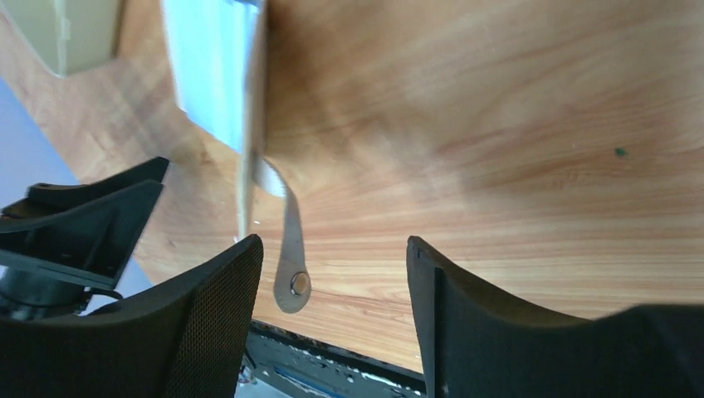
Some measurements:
Question: Please report the distance between the lens and the spot at column 304, row 89.
Answer: 0.188 meters.

Question: Distance, the spot at column 649, row 296 to the card holder at column 252, row 124?
Answer: That's roughly 0.201 meters.

Question: What's the distance to the spot at column 339, row 235 from the camera position?
Answer: 0.236 meters, roughly.

Question: The spot at column 579, row 290 — depth?
Answer: Somewhere near 0.148 meters.

Question: Depth of the card holder at column 252, row 124 minus depth of the spot at column 695, row 228?
Answer: Approximately 0.096 meters.

Question: How much distance lies between the spot at column 568, row 250 and the spot at column 695, row 228, point to point?
Answer: About 0.039 meters.

